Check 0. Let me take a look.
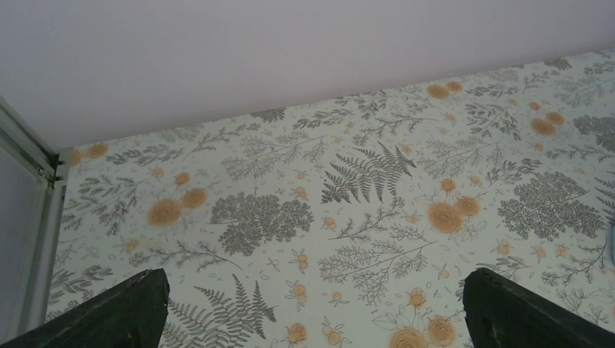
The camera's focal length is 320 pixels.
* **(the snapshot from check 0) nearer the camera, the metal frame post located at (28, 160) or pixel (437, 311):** pixel (437, 311)
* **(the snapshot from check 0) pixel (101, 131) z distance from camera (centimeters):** 46.8
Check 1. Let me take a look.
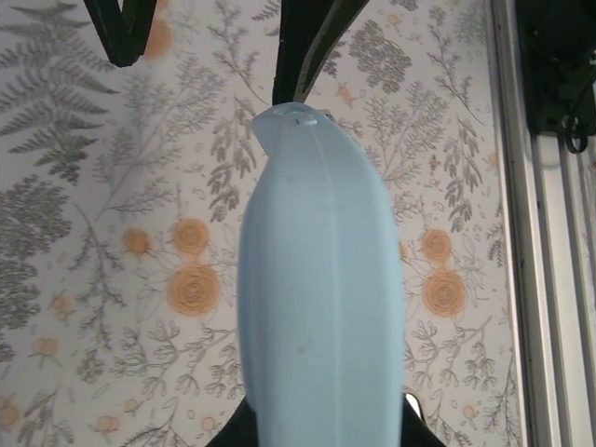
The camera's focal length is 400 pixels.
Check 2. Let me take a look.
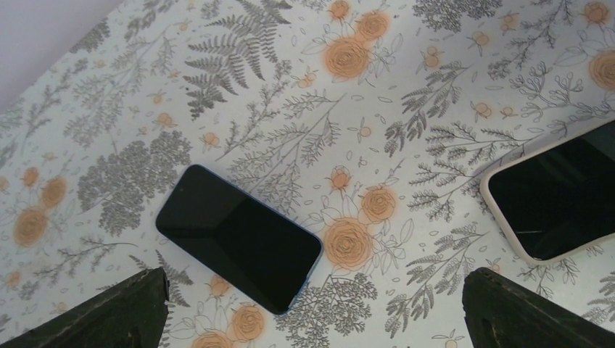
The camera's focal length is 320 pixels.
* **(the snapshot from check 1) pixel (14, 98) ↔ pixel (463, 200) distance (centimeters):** 37.6
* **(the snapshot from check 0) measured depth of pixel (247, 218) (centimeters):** 40.1
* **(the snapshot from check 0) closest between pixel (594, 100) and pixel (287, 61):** pixel (287, 61)
